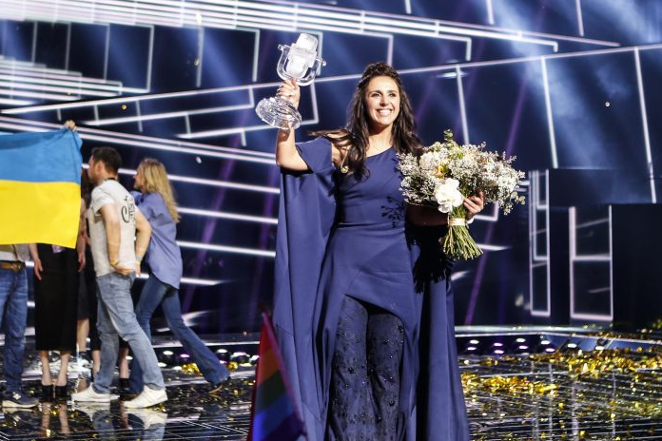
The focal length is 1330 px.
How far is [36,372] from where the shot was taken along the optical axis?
10.8m

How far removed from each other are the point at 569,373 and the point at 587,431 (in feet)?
10.9

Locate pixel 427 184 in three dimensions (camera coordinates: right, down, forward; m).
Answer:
(0.36, -0.13, 4.92)

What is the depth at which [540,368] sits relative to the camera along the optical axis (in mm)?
11151

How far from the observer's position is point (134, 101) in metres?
13.7

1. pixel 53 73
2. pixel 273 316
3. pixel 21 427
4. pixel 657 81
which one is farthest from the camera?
pixel 657 81

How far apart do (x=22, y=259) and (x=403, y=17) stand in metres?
6.98

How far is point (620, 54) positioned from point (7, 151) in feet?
28.6

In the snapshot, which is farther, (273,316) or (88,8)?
(88,8)

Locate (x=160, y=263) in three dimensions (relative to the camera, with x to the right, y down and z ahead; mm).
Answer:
(-1163, 296, 9155)

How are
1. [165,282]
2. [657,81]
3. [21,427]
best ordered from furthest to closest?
[657,81]
[165,282]
[21,427]

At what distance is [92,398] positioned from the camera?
29.7 feet

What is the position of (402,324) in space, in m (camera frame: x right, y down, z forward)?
(0.28, 0.40, 5.09)

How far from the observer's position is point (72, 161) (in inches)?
374

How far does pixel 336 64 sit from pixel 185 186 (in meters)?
2.12

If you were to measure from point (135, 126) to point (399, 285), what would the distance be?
29.4 ft

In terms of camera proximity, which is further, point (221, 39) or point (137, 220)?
point (221, 39)

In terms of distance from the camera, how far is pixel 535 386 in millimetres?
9787

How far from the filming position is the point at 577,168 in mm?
15971

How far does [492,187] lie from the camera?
500 centimetres

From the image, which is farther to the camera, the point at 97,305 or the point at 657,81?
the point at 657,81

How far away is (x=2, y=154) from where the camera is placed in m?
9.51

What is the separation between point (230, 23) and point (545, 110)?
3932 mm
